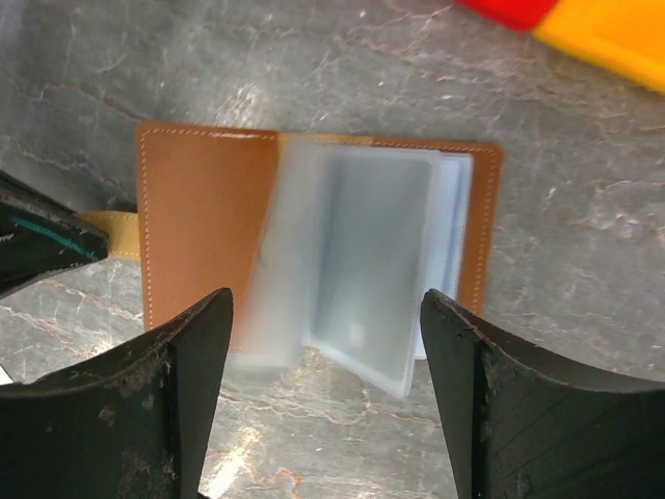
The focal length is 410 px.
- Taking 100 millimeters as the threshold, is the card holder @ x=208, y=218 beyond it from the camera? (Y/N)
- Y
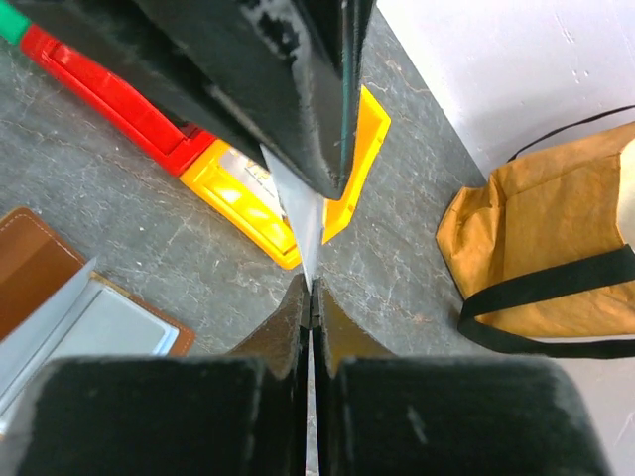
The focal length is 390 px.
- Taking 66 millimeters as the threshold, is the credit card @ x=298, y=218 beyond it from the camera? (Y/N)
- Y
